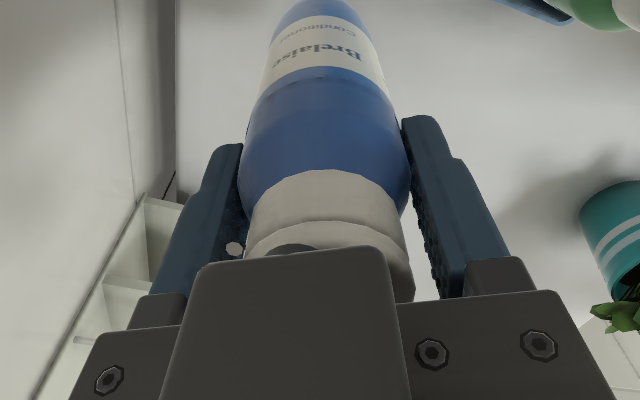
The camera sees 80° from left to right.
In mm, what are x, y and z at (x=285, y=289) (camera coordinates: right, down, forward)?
(-4, 11, 45)

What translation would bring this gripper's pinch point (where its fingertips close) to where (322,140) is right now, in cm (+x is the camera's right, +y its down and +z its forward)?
(-0.1, 0.2, -3.7)

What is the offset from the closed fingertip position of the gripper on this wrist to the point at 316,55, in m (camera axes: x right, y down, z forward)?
(-0.003, -0.030, -0.007)

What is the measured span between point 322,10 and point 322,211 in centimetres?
11.4

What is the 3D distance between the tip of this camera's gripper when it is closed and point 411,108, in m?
0.207

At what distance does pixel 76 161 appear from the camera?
0.212 metres

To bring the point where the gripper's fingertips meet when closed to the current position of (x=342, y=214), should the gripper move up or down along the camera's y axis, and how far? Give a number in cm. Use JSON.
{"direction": "down", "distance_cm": 1.9}

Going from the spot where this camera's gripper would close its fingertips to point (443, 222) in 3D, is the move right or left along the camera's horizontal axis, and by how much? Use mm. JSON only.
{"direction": "right", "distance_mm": 25}

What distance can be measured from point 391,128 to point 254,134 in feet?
0.120

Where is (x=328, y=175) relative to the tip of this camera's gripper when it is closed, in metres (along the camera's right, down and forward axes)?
(0.000, 0.010, -0.043)

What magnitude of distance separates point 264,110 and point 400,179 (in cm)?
4.3

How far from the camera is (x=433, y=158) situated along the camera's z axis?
0.325 ft

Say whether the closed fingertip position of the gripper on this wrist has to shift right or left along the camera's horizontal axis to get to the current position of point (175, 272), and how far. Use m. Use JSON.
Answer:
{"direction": "left", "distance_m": 0.033}

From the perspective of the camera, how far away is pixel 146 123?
0.318 meters

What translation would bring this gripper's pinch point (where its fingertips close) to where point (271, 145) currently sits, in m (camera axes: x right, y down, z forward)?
(-0.013, 0.002, -0.033)

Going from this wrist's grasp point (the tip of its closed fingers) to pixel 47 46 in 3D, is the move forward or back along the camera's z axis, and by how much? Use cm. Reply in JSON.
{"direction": "forward", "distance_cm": 4.0}

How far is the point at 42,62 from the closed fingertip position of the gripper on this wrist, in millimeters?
135

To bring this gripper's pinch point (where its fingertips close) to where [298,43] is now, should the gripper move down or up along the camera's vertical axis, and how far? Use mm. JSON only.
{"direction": "up", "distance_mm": 38}

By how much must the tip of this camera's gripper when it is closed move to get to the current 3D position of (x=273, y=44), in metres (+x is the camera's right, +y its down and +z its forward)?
(-0.020, -0.047, 0.026)

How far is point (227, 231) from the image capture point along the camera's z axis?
9.9 centimetres
